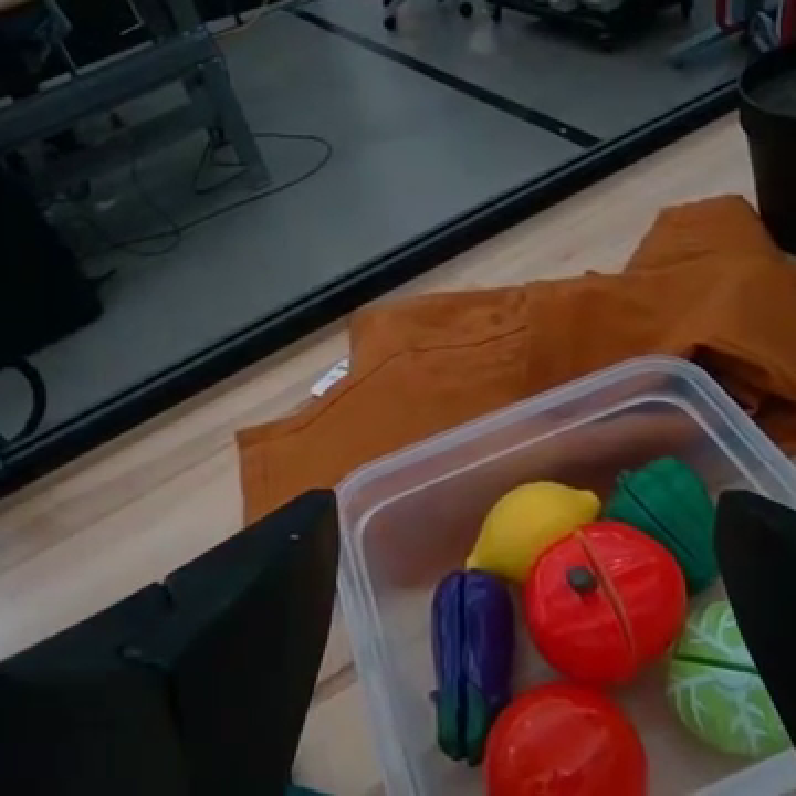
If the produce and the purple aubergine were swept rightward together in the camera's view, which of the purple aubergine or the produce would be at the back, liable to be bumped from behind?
The purple aubergine

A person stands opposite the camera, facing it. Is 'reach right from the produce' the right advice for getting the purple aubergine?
Yes

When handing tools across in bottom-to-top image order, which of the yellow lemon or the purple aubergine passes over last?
The yellow lemon

